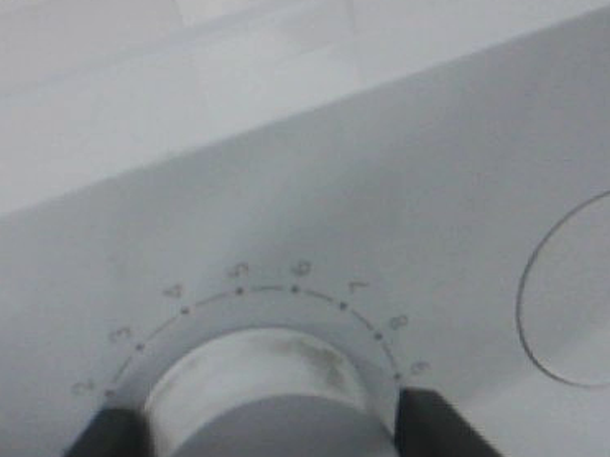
Any idea how far the spot at column 495, row 250 is from the spot at column 444, row 291 in centimetres? approx. 1.0 cm
Find the distance between the spot at column 439, row 434 and the spot at column 436, row 138. Answer in centimetres. approx. 4.2 cm
Distance of the spot at column 242, row 339 from the lens in centimetres? approx. 11.4 cm
How far is the spot at column 469, row 84 from me, looking through this camera in centimetres? approx. 11.9 cm
Looking at this photo, what's the depth of the spot at column 439, row 434 in centimetres? approx. 10.4 cm
depth of the spot at column 418, row 91
Answer in centimetres. approx. 11.7 cm
